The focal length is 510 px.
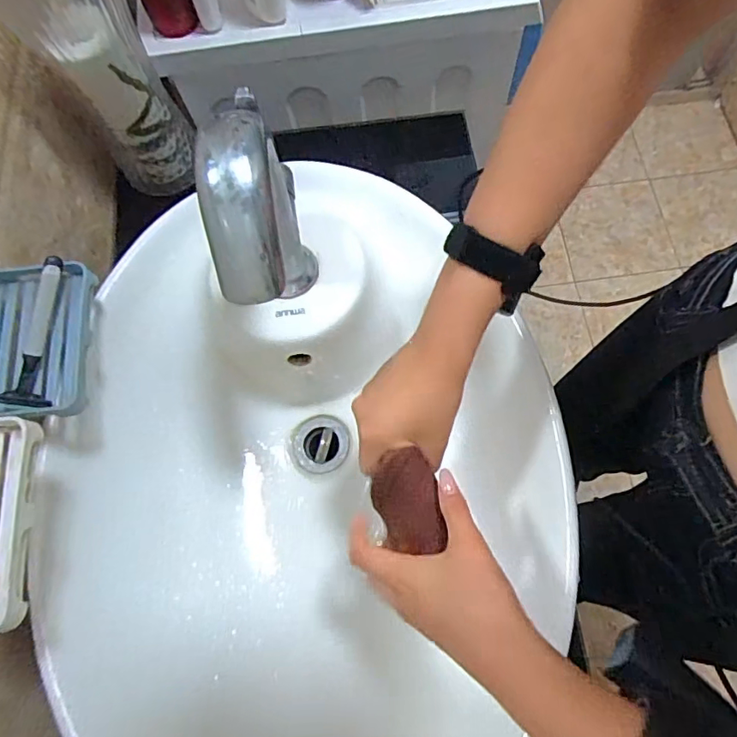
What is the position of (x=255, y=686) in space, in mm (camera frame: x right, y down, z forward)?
(-96, 273, 451)

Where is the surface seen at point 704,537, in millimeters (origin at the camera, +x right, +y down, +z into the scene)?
(240, 121, 356)

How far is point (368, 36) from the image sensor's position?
0.605 metres

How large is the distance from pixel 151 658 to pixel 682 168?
168.2 centimetres

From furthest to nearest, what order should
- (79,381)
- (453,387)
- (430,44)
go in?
1. (430,44)
2. (79,381)
3. (453,387)

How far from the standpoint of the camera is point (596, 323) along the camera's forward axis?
4.262 feet

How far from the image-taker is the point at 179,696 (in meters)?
0.427

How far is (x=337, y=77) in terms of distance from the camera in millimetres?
656

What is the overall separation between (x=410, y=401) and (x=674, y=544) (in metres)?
0.239

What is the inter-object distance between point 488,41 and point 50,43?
0.470 meters

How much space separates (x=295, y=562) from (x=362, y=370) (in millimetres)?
204

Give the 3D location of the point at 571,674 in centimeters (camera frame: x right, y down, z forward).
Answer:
(10.3, 15.5, 25.8)

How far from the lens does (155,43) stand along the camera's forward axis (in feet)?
1.945

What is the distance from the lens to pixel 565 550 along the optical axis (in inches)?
15.75

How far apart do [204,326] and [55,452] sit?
0.568 feet

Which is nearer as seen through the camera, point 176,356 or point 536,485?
point 536,485

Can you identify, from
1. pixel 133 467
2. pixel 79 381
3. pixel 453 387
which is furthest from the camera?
pixel 133 467

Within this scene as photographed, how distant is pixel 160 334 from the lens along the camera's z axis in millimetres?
524

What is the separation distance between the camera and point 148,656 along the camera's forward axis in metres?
0.436

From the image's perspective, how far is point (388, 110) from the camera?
713 millimetres

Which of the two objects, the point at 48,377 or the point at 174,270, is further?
the point at 174,270

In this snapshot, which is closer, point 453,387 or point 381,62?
point 453,387

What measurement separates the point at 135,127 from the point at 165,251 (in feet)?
0.579
